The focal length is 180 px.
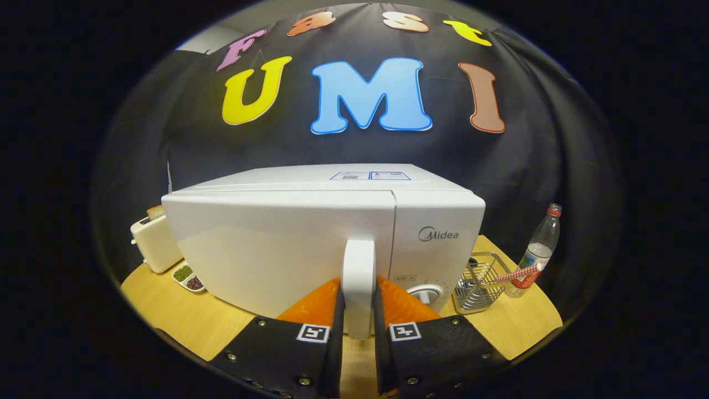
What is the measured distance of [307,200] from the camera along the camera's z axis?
0.116 metres

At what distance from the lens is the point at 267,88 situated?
423mm

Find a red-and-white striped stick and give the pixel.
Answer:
(525,272)

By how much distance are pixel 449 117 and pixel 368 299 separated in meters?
0.525

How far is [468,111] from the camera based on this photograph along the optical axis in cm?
38.3

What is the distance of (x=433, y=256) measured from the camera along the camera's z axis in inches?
4.86

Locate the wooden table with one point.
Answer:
(183, 318)

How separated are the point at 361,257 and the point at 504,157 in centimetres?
55.9

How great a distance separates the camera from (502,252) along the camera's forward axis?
37.1cm

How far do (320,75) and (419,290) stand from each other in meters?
0.633

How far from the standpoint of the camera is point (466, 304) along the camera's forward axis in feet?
0.695

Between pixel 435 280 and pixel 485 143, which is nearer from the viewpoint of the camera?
pixel 435 280

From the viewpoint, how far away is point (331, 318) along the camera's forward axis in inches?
3.18

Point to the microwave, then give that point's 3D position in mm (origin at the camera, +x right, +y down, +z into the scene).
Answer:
[311, 233], at (-33, 21, 121)

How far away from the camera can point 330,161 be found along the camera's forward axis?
49.8cm

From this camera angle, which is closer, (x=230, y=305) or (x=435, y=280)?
(x=435, y=280)

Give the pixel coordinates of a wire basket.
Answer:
(477, 280)

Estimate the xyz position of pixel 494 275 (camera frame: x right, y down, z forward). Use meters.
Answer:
(0.250, 0.145, 0.244)

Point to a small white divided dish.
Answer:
[189, 277]

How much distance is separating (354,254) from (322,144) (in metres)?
0.455

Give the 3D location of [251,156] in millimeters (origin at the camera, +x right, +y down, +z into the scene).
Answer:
(-357, -191, 504)

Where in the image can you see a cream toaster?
(155, 241)

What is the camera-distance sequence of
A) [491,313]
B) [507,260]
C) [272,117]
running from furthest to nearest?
[272,117] → [507,260] → [491,313]
